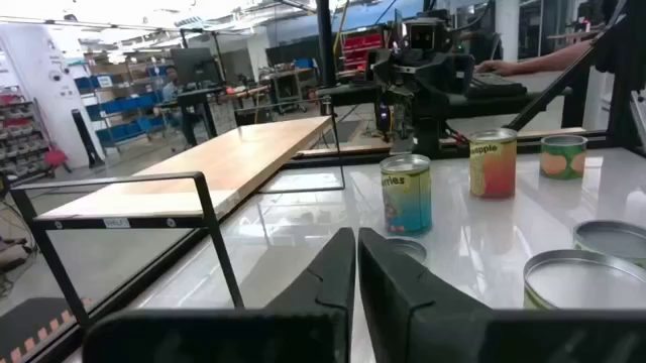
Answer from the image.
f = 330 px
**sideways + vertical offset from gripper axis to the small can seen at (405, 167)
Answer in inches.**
3.5 right / 2.6 down

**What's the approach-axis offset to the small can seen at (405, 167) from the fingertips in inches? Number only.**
11.9

